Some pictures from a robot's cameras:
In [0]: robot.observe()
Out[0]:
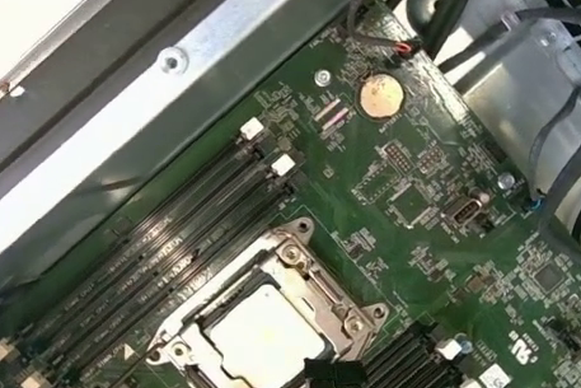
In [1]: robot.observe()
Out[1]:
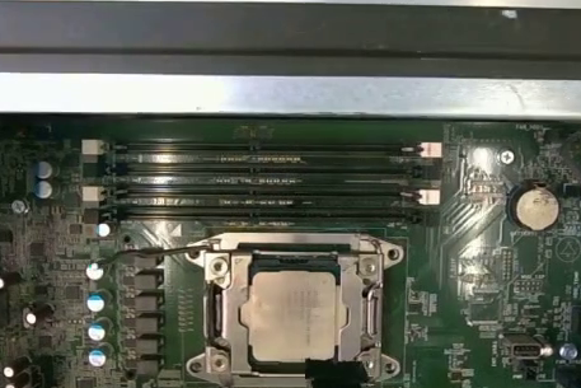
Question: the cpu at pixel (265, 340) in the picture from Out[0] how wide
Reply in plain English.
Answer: roughly 1.8in

